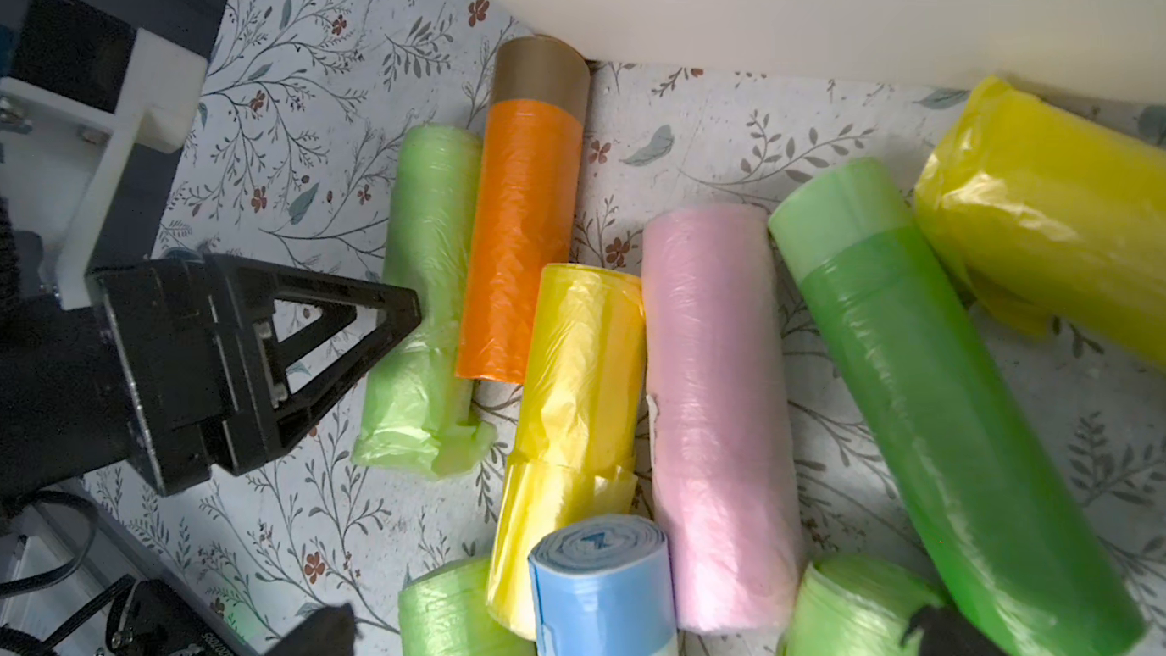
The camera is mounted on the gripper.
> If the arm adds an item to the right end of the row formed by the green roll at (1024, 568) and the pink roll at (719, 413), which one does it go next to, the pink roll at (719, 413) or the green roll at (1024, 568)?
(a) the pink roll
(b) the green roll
(b)
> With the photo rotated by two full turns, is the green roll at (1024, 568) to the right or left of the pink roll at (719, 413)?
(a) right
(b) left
(a)
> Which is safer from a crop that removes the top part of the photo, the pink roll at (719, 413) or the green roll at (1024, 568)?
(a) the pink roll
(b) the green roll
(b)
